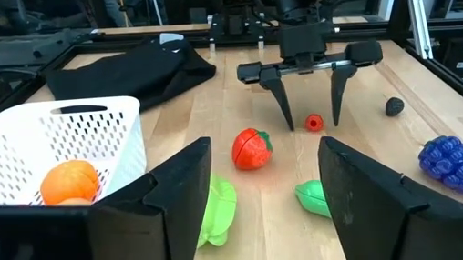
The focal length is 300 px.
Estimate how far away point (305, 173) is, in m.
0.33
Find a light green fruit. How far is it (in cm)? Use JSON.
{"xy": [308, 190], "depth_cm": 28.3}
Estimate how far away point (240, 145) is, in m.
0.33
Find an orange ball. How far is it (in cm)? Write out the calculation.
Location: (71, 179)
Endpoints: (67, 161), (71, 198)
Apparent span = sqrt((71 - 67)^2 + (198 - 161)^2) = 37 px
Real span: about 3.8 cm
Depth = focal length * real span / apparent span = 300 * 3.8 / 37 = 30.8 cm
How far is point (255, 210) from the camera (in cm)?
29.3
